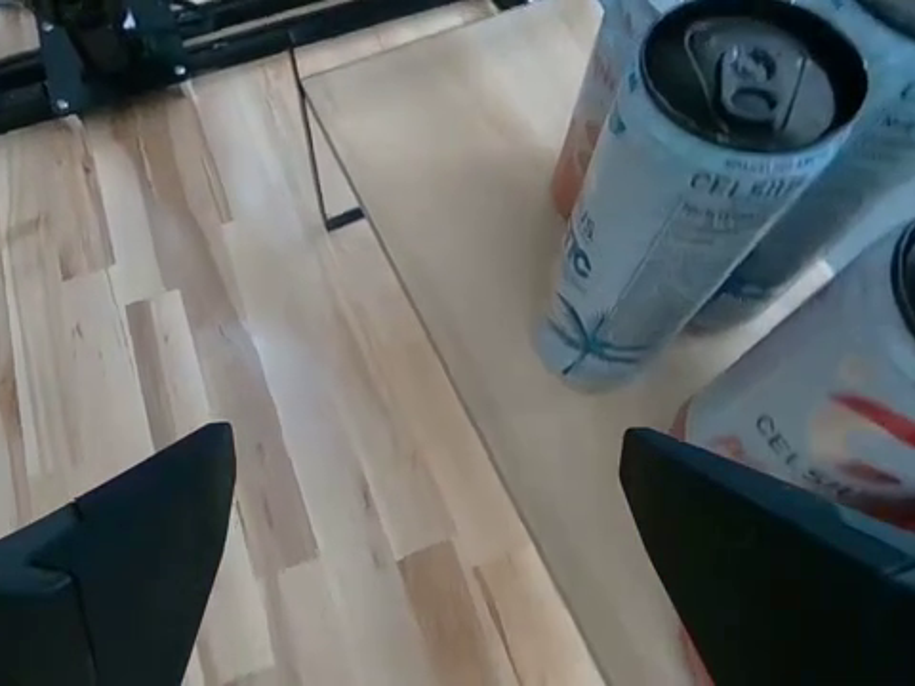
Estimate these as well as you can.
### Scrolling through this picture from its lower end, which of the white can near 845,408 or the silver can near 740,96 do you come across first?
the white can

### Dragging the white can near 845,408 to the right in the image: toward the centre or away from the centre?
away from the centre

### If you cropped rows off the bottom of the photo one at a time, which of the silver can near 740,96 or the white can near 845,408 would disappear first?
the white can

